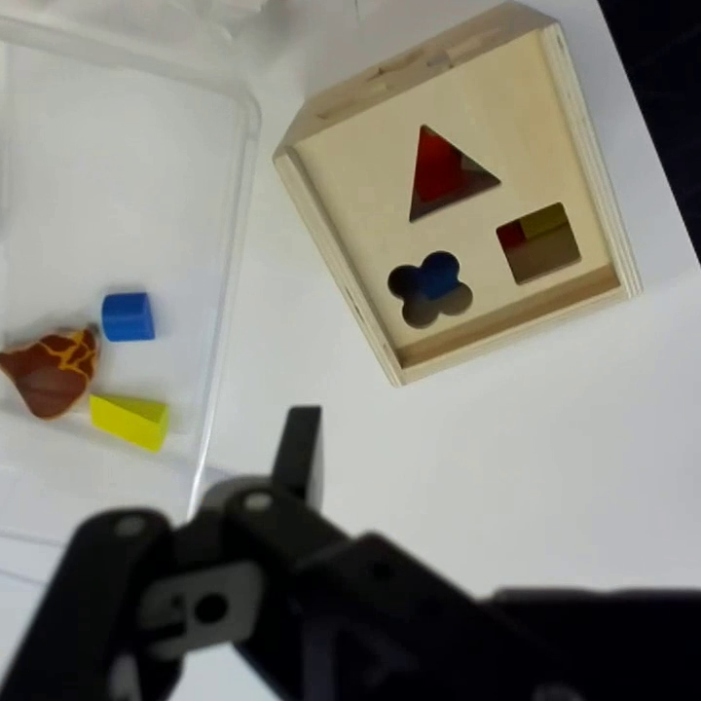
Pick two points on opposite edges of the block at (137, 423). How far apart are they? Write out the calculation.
Real size: about 5.7 cm
Edge pixels: (91, 414), (166, 429)
Size in the image = sqrt((166 - 91)^2 + (429 - 414)^2) = 76 px
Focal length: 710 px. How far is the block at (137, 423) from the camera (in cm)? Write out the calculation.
Depth = focal length * real size / size in the image = 710 * 5.7 / 76 = 53.2 cm
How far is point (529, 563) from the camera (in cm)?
63.4
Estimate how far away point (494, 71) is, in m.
0.317
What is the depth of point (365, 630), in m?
0.084
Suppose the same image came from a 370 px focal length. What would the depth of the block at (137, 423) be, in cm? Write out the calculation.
Depth = focal length * real size / size in the image = 370 * 5.7 / 76 = 27.8 cm
